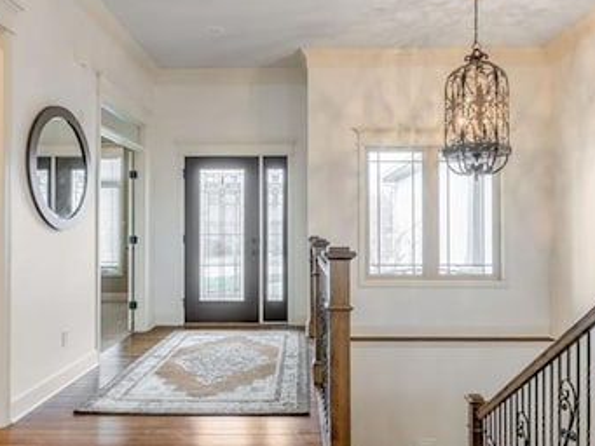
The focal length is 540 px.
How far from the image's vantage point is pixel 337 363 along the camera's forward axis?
7.73 ft

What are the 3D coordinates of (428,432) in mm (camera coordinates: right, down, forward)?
(1359, 2187, 5656)

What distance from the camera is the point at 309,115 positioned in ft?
18.7

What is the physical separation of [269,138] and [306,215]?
1029 millimetres

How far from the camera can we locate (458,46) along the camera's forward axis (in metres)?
5.58

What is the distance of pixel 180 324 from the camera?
632cm

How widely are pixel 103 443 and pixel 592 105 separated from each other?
486 cm

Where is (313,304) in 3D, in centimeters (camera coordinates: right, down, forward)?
(14, 71, 473)

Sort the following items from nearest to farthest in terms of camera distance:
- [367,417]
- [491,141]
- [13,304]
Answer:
[13,304], [491,141], [367,417]

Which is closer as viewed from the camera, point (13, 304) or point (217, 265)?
point (13, 304)

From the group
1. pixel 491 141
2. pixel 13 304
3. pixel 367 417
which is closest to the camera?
pixel 13 304

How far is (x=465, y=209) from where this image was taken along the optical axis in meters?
5.94

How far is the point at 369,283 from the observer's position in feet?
18.9

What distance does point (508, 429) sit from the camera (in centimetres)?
450

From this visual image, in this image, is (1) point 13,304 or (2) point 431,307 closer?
(1) point 13,304

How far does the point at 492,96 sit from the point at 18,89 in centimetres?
371

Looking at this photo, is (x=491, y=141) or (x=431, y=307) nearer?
(x=491, y=141)

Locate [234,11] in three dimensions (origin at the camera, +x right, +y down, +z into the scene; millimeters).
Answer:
(-531, -1786, 4479)

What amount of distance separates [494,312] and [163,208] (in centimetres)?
391

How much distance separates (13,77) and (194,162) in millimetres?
3283

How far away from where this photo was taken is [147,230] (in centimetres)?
621

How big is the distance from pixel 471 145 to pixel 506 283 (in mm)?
2206

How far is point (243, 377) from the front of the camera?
4088 millimetres
